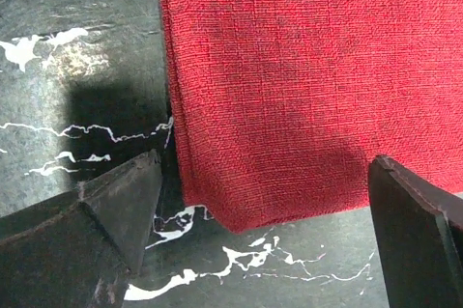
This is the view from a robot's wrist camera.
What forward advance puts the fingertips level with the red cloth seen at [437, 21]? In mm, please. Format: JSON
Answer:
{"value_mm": 50}
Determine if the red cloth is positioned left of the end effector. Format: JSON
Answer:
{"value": false}
